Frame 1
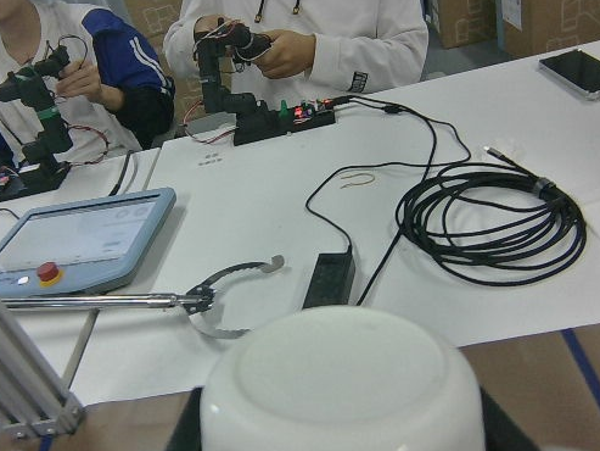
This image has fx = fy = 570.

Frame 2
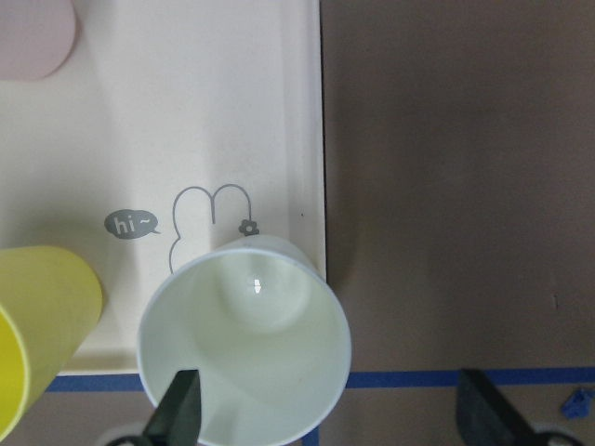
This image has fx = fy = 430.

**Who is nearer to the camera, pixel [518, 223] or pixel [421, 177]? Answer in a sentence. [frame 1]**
Pixel [518, 223] and pixel [421, 177] differ in depth, and the closer of them is pixel [518, 223].

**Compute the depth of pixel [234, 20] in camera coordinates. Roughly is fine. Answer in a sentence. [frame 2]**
Measured from the camera, pixel [234, 20] is 21cm away.

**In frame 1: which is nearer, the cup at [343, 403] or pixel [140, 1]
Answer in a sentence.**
The nearer to the camera, of the cup at [343, 403] and pixel [140, 1], is the cup at [343, 403].

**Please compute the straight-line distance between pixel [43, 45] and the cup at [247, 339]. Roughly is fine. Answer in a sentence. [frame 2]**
In the real scene, pixel [43, 45] and the cup at [247, 339] are separated by 17cm, point to point.

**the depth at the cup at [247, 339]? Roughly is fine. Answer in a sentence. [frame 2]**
The estimated depth of the cup at [247, 339] from the camera is 23cm.

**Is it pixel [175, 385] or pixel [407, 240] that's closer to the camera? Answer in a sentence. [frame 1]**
From the camera's viewpoint, the closer of pixel [175, 385] and pixel [407, 240] is pixel [175, 385].

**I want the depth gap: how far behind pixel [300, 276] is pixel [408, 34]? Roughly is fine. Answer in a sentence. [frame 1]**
How much farther pixel [408, 34] is than pixel [300, 276] from the camera: 56cm.

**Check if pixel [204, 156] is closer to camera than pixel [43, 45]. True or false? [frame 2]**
False.

